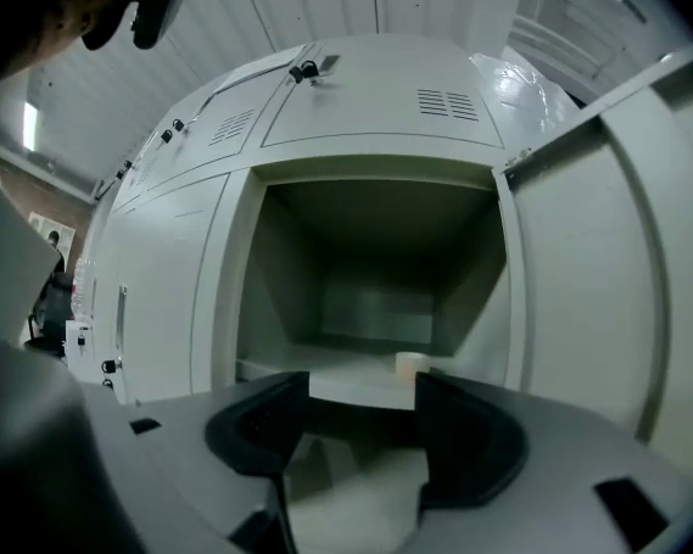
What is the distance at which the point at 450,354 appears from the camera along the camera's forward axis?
325mm

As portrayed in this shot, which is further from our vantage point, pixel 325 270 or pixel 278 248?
pixel 325 270

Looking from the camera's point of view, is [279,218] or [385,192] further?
[279,218]

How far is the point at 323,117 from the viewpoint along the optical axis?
169 mm

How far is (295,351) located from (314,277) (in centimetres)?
21.2

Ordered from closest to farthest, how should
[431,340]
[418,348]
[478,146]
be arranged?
[478,146] → [418,348] → [431,340]

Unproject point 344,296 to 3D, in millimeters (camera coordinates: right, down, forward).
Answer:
(-8, 59, 553)

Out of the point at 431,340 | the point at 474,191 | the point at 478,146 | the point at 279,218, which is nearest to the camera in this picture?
the point at 478,146

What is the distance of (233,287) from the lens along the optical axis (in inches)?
6.39

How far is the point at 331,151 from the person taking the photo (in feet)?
0.506

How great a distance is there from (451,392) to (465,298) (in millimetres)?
282

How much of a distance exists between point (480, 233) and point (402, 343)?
0.331m

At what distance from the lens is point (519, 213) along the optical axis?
0.369 ft

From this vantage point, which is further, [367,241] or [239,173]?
[367,241]

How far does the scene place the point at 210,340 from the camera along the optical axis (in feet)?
0.459

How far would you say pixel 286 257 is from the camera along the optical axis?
321mm

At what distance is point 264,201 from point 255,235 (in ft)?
0.171

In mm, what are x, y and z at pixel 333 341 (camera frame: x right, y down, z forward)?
(-33, 152, 418)

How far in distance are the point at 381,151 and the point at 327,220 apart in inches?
7.75

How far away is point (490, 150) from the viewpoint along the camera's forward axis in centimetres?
12.7

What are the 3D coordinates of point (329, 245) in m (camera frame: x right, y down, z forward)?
(-0.046, -0.085, 0.489)

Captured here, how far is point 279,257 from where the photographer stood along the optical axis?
297 millimetres

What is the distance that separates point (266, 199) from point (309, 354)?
241 millimetres
